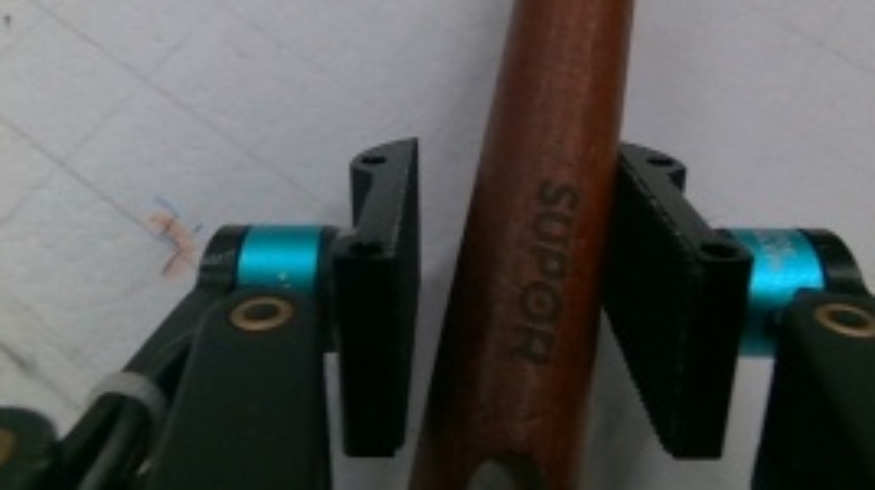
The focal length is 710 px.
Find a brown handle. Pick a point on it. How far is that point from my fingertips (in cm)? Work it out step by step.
Where the fingertips would meet: at (501, 212), depth ≈ 11.4 cm
Brown handle: at (514, 357), depth ≈ 6.9 cm
Ahead = object depth - fingertip depth = 6.9 - 11.4 = -4.5 cm
Right of the fingertips ≈ -0.2 cm
Down from the fingertips ≈ 1.1 cm
Total distance = sqrt(ahead^2 + right^2 + down^2) = sqrt((-4.5)^2 + (-0.2)^2 + 1.1^2) = 4.6 cm
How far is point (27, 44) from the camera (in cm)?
12.6
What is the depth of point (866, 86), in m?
0.130
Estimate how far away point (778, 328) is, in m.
0.069
